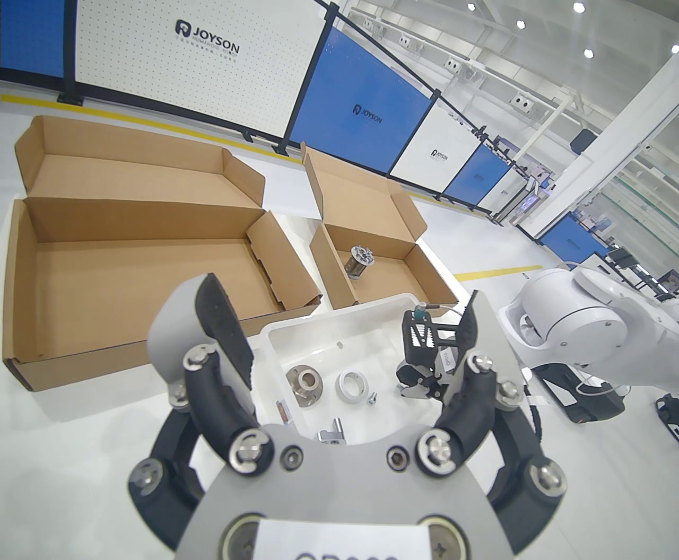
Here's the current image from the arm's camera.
Estimate how far from the lens the spot at pixel (63, 193) is. Use a full sentence.

The distance from the camera to the spot at pixel (63, 193) is 31.3 cm.

Which of the spot at pixel (114, 97) and the spot at pixel (302, 352) is at the front, depth-wise? Use a full sentence.

From the camera's viewpoint, the closer of the spot at pixel (114, 97) and the spot at pixel (302, 352) is the spot at pixel (302, 352).

Which has the larger distance to the camera, the spot at pixel (489, 60) or the spot at pixel (191, 97)? Use a full sentence.

As for the spot at pixel (489, 60) and the spot at pixel (191, 97), the farther away is the spot at pixel (489, 60).

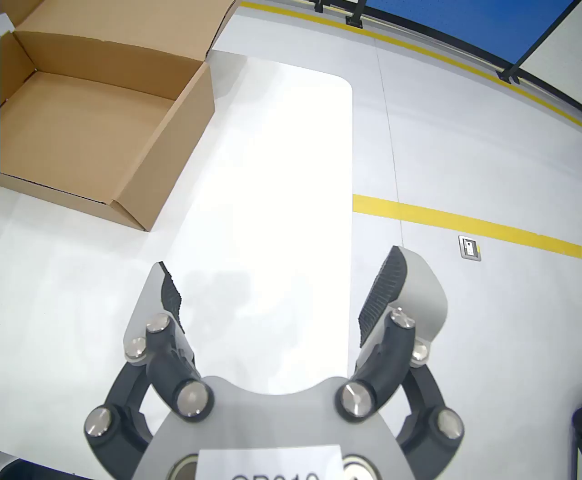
Estimate how far from the lens the spot at pixel (268, 279) is. Use a full sentence.

The distance from the camera to the spot at pixel (268, 279) is 23.4 cm.

Which of the spot at pixel (313, 459) and the spot at pixel (153, 238) is at the front, depth-wise? Use a full sentence.

From the camera's viewpoint, the closer of the spot at pixel (313, 459) and the spot at pixel (153, 238) is the spot at pixel (313, 459).

Which has the larger distance to the camera, the spot at pixel (305, 43) or the spot at pixel (150, 289)? Use a full sentence.

As for the spot at pixel (305, 43) and the spot at pixel (150, 289), the farther away is the spot at pixel (305, 43).

